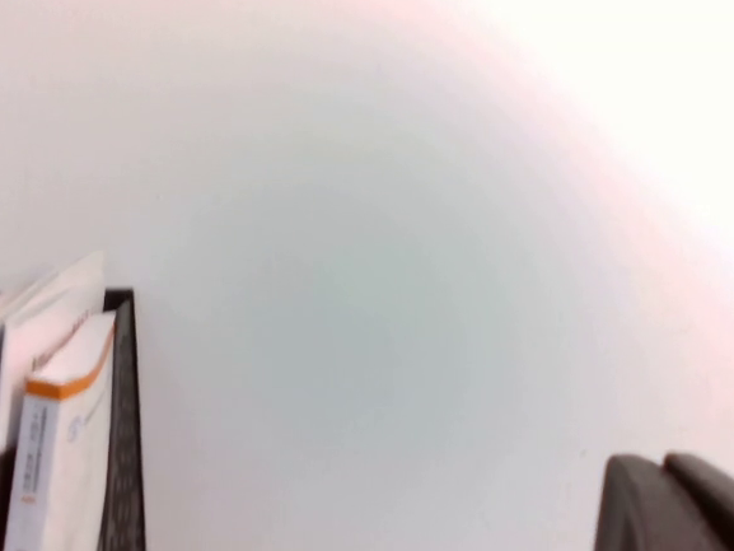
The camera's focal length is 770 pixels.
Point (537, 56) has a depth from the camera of 57 cm.
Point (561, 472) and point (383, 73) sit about 33 cm from each other.
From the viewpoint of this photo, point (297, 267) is 56 cm away.
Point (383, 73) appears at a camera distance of 56 cm.
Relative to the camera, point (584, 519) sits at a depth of 60 cm.
